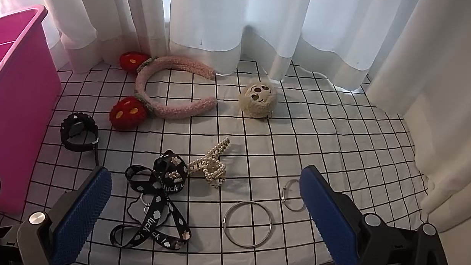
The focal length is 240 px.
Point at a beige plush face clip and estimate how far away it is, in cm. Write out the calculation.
Location: (258, 98)
Opposite edges: (239, 99), (276, 99)
Span in the image = 276 − 239 = 37 px
Physical span ≈ 6.7 cm
Distance = focal length × physical span / span in the image = 240 × 6.7 / 37 = 43.5 cm
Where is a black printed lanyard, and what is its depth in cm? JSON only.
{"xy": [167, 178], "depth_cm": 33.5}
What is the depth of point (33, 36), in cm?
29.3
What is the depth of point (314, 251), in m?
0.27
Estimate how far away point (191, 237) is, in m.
0.29
